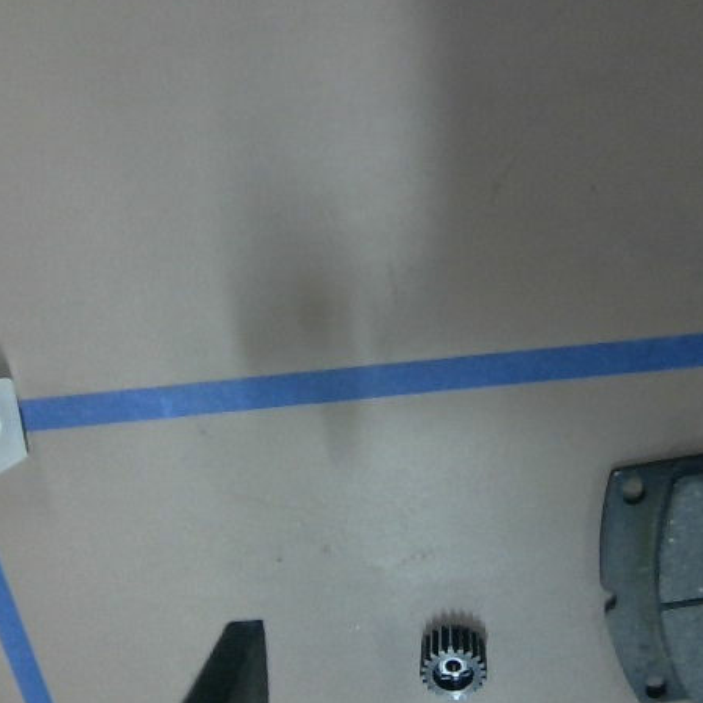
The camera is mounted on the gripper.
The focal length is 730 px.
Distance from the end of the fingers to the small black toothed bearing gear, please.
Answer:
approximately 3.2 inches
